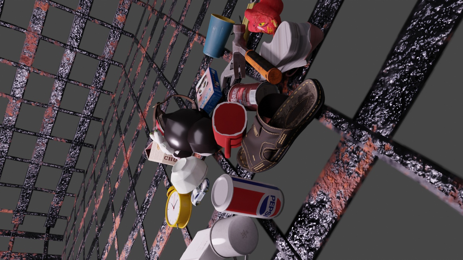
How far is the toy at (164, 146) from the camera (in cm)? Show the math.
Opposite edges: (153, 130), (178, 159)
Physical span parallel to the image plane ≈ 11.2 cm
Apparent span = √((178 − 153)² + (159 − 130)²) = 38 px
Focal length ≈ 330 px
Depth = focal length × physical span / apparent span = 330 × 11.2 / 38 = 97.3 cm
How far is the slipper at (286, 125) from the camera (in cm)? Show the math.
Opposite edges: (314, 78), (243, 169)
Physical span parallel to the image plane ≈ 23.8 cm
Apparent span = √((314 − 243)² + (169 − 78)²) = 115 px
Depth = focal length × physical span / apparent span = 330 × 23.8 / 115 = 68.3 cm
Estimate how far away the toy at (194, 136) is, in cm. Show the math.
Opposite edges: (162, 115), (220, 148)
Physical span parallel to the image plane ≈ 18.2 cm
Apparent span = √((220 − 162)² + (148 − 115)²) = 67 px
Depth = focal length × physical span / apparent span = 330 × 18.2 / 67 = 89.6 cm
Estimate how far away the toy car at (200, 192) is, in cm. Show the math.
Opposite edges: (208, 179), (192, 204)
Physical span parallel to the image plane ≈ 8.4 cm
Apparent span = √((208 − 192)² + (204 − 179)²) = 30 px
Depth = focal length × physical span / apparent span = 330 × 8.4 / 30 = 92.4 cm
